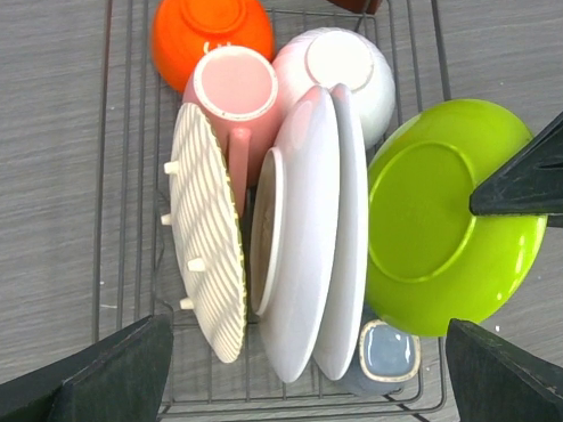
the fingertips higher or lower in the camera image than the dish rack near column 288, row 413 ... higher
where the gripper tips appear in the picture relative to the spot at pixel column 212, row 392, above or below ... above
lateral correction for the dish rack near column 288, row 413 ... left
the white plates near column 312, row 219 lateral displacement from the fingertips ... right: 0.2 centimeters
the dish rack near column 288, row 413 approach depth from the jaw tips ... 9.2 centimeters
